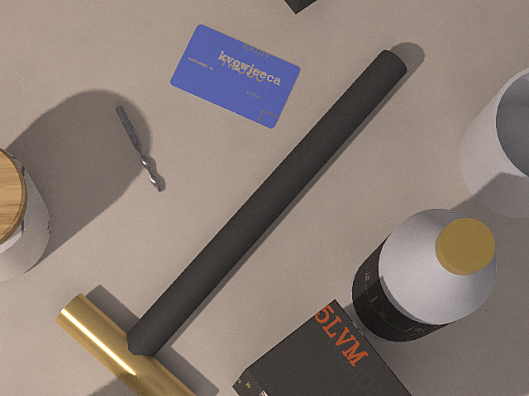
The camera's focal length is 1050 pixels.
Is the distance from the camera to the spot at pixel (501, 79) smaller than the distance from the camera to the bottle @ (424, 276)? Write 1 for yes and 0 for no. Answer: 0
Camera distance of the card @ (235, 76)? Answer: 79.4 centimetres
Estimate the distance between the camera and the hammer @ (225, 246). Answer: 73.8 centimetres
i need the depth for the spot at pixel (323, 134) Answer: 76.3 centimetres
